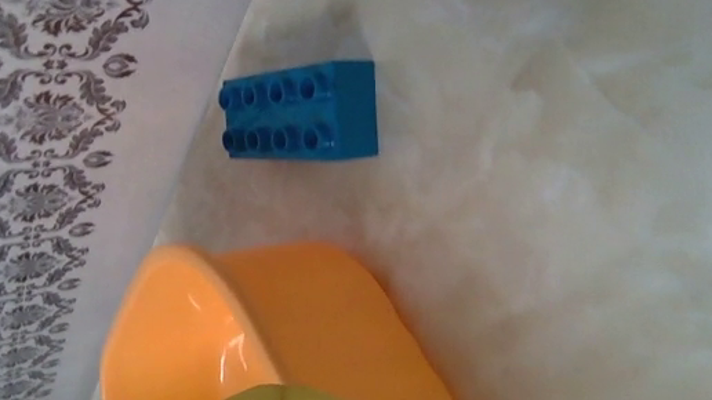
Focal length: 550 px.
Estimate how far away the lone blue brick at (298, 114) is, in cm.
18.3
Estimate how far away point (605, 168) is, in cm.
12.9
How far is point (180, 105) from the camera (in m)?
0.27
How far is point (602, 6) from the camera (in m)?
0.12
